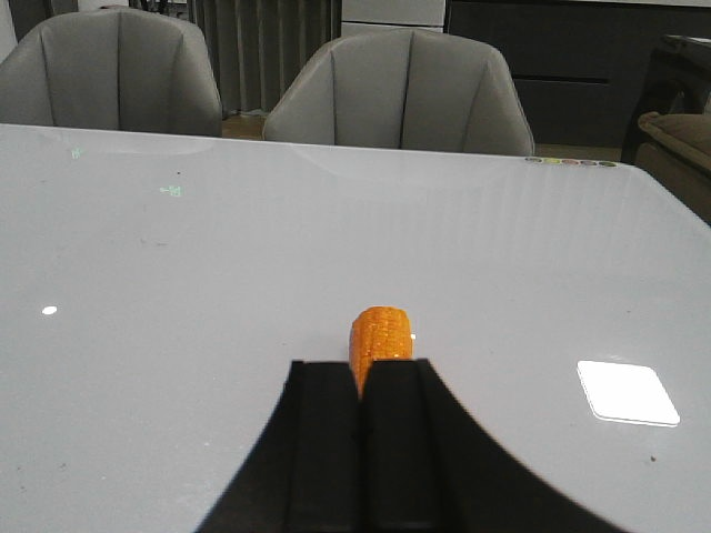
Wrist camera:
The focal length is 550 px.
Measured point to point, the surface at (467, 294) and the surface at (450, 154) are 43 centimeters apart.
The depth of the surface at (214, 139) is 90 centimeters.
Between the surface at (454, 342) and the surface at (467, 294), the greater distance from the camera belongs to the surface at (467, 294).
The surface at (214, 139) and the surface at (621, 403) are 72 centimeters apart.
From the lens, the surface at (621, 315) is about 47 centimeters away.
